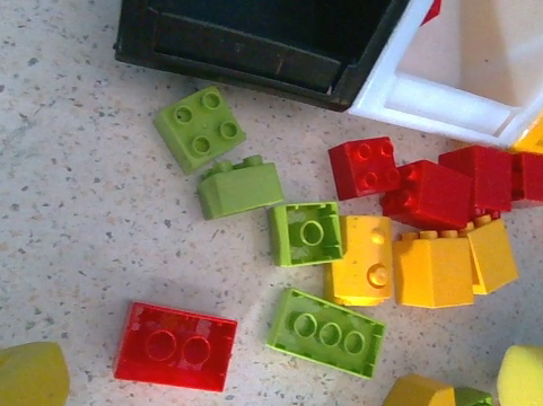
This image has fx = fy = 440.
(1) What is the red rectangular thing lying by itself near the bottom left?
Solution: A toy building brick
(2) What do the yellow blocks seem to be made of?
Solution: Plastic
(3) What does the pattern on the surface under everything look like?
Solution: It is pale grey with small darker speckles scattered across it.
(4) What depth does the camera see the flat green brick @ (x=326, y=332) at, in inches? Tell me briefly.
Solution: 9.3 inches or so.
